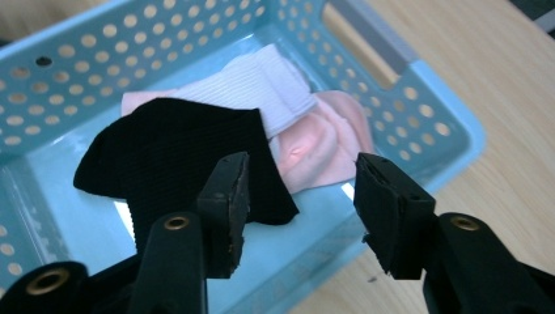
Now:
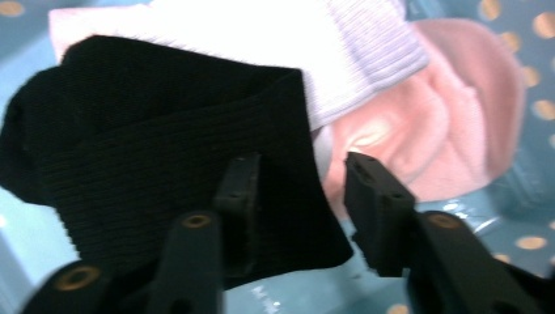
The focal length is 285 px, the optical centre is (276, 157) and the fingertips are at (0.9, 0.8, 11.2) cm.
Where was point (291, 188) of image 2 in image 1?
[258, 166]
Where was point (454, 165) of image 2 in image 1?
[346, 158]
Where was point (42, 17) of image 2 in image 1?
[120, 95]
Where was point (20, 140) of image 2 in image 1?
[98, 157]
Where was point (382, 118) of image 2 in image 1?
[306, 138]
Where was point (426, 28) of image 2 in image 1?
[321, 95]
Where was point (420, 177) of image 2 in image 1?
[330, 166]
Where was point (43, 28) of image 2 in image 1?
[117, 102]
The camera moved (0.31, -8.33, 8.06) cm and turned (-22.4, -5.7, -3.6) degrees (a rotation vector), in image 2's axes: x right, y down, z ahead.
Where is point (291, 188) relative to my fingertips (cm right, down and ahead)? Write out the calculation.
Same point in image 1: (258, 166)
Lens distortion: small
Without the rotation = (258, 166) rotated by (22.4, 5.7, 3.6) degrees = (290, 50)
Parallax in y = 50 - 188 = -138 px
Pixels from centre = 50 - 157 = -107 px
Depth = (focal length * move down - pixels from centre * move ahead) / parallax = (285 * (-8.33) - (-107) * 8.06) / (-138) = (-2374.05 - (-862.42)) / (-138) = -1511.63 / (-138) = 11.0 cm
Right of the camera = (x - centre x) * depth / focal length = (291 - 276) * 11.0 / 285 = 0.6 cm
Down from the camera = (y - centre y) * depth / focal length = (188 - 157) * 11.0 / 285 = 1.2 cm
From the fingertips = (right, down, depth) - fingertips = (0.6, 1.2, 11.0) - (0.9, 0.8, 11.2) = (-0.3, 0.4, -0.2) cm
Is that point where the fingertips would close? yes
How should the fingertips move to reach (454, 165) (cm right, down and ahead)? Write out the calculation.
Same point in image 1: (346, 158)
Lens distortion: small
Without the rotation = (346, 158) rotated by (22.4, 5.7, 3.6) degrees = (388, 45)
Parallax in y = 45 - 165 = -120 px
Pixels from centre = 45 - 157 = -112 px
Depth = (focal length * move down - pixels from centre * move ahead) / parallax = (285 * (-8.33) - (-112) * 8.06) / (-120) = (-2374.05 - (-902.72)) / (-120) = -1471.33 / (-120) = 12.3 cm
Right of the camera = (x - centre x) * depth / focal length = (454 - 276) * 12.3 / 285 = 7.7 cm
Down from the camera = (y - centre y) * depth / focal length = (165 - 157) * 12.3 / 285 = 0.3 cm
From the fingertips = (right, down, depth) - fingertips = (7.7, 0.3, 12.3) - (0.9, 0.8, 11.2) = (6.8, -0.5, 1.1) cm
Is that point where the fingertips would close? no
